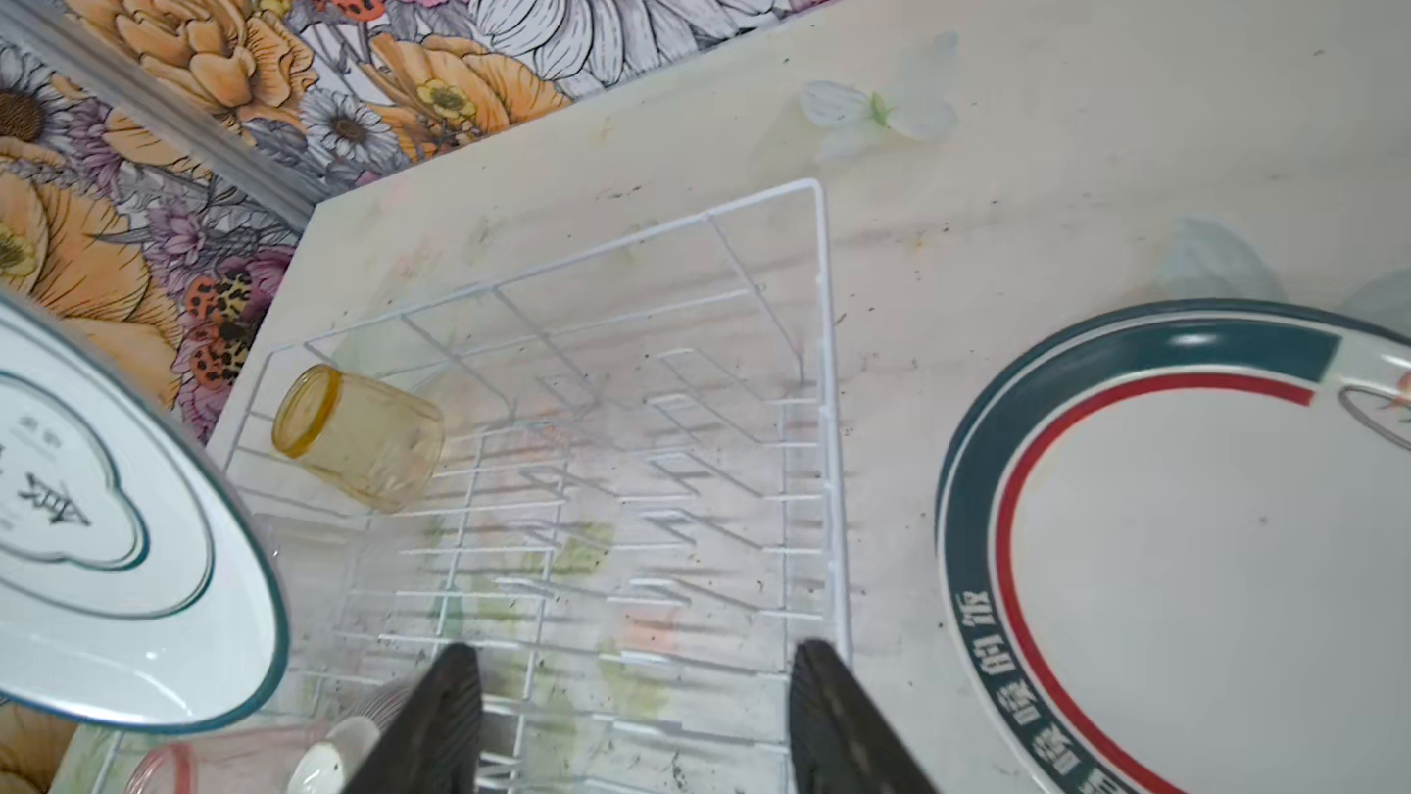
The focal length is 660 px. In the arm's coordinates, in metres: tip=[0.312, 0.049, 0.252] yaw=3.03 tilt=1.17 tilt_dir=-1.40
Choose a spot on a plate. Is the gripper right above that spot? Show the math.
Plate: pixel (1269, 526)
Going straight down, the gripper lands at: (966, 755)
Error right in the picture ~ 0.117 m
Error up in the picture ~ 0.056 m
Picture right, in the arm's axes = (cos(yaw), sin(yaw)) = (cos(3.03), sin(3.03)) = (-0.994, 0.111)
Picture up, in the arm's axes = (-sin(yaw), cos(yaw)) = (-0.111, -0.994)
Move = error right * picture right + error up * picture up = 0.117 * (-0.994, 0.111) + 0.056 * (-0.111, -0.994) = (-0.123, -0.043) m
Goal = tip + move = (0.312, 0.049) + (-0.123, -0.043) = (0.189, 0.006) m
Length of the move = sqrt((-0.123)**2 + (-0.043)**2) = 0.130 m
Lined up (within 0.02 m)? 0.130 >= 0.02, so no
